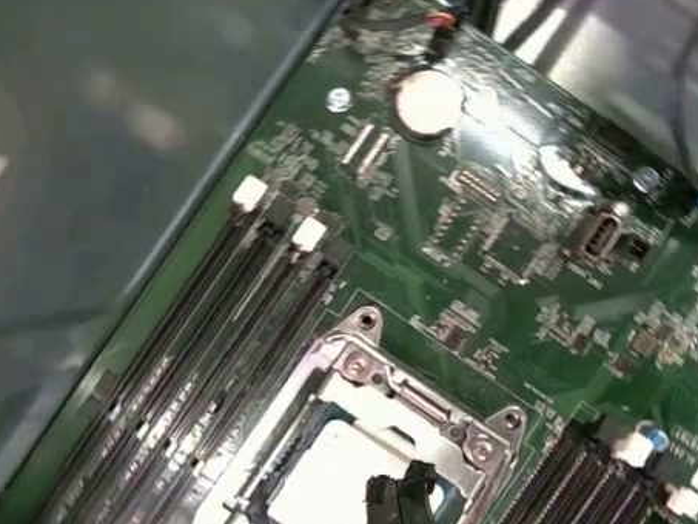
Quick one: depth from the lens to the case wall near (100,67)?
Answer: 9.7 cm.
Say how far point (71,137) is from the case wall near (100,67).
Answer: 1.3 cm.
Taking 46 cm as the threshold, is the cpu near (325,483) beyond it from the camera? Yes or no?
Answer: No.
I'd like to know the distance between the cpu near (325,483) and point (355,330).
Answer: 4.7 cm.
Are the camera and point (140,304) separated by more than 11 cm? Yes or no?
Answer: Yes.
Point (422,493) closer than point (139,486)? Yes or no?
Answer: Yes.
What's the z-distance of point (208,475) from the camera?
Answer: 19.2 cm.
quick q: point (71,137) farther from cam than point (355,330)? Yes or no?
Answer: No.
